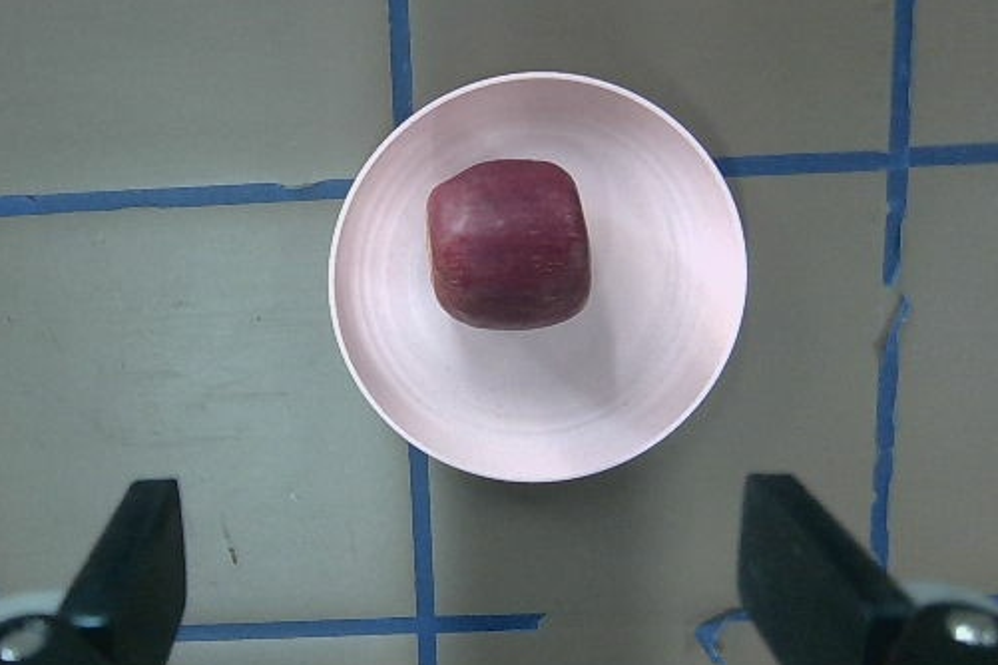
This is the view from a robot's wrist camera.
Query: I need the distance between the fingertips and the plate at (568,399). Reply in plain English.
Result: Looks like 32.0 centimeters.
